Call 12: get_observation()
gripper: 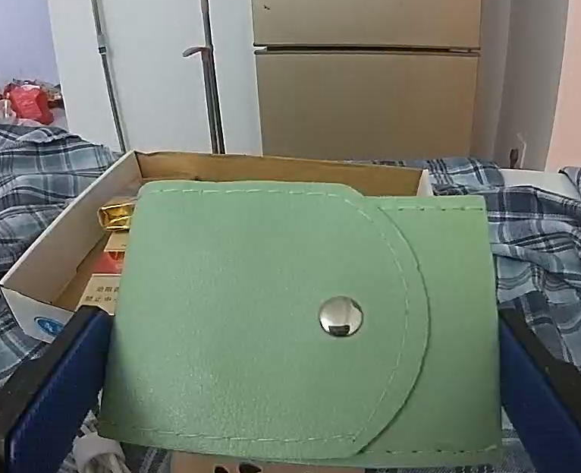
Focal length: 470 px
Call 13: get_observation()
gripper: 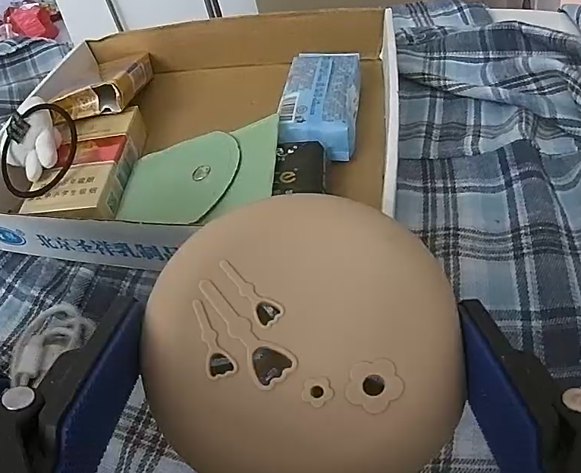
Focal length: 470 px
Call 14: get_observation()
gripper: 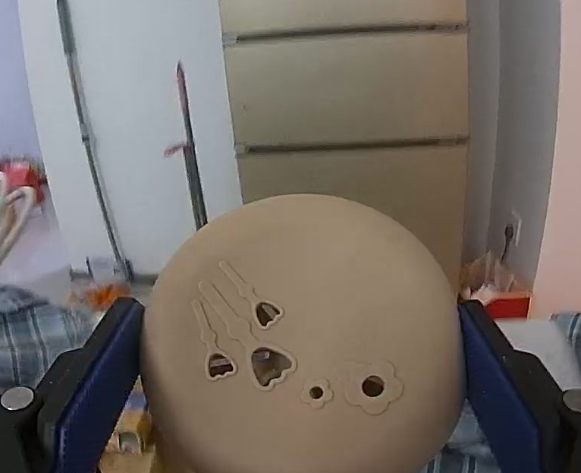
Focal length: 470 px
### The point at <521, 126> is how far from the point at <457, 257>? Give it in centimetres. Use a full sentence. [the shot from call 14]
The actual distance between the point at <457, 257> and the point at <521, 126> is close to 47.8 centimetres.

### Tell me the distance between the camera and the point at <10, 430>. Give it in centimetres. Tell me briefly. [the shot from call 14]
The point at <10, 430> is at a depth of 6.7 centimetres.

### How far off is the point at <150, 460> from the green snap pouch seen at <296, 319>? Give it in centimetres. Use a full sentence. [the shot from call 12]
A straight line from the green snap pouch seen at <296, 319> to the point at <150, 460> would be 14.0 centimetres long.

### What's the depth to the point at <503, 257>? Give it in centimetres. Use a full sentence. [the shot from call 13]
The estimated depth of the point at <503, 257> from the camera is 19.2 centimetres.

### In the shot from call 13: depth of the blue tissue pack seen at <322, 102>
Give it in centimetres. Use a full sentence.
The blue tissue pack seen at <322, 102> is at a depth of 24.0 centimetres.

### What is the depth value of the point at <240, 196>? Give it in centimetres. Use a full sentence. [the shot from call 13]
Along the camera's viewing axis, the point at <240, 196> is 20.4 centimetres out.

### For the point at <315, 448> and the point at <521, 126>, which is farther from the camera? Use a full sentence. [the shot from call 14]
Checking the point at <315, 448> against the point at <521, 126>, the farther from the camera turns out to be the point at <521, 126>.

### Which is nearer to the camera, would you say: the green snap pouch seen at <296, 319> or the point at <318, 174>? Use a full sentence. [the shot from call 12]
Comparing the green snap pouch seen at <296, 319> with the point at <318, 174>, the nearer to the camera is the green snap pouch seen at <296, 319>.

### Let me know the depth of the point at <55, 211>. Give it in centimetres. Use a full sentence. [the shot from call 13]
In camera coordinates, the point at <55, 211> has a depth of 22.5 centimetres.

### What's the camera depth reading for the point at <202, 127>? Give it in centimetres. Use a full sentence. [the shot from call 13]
Looking through the camera, the point at <202, 127> is about 28.6 centimetres away.

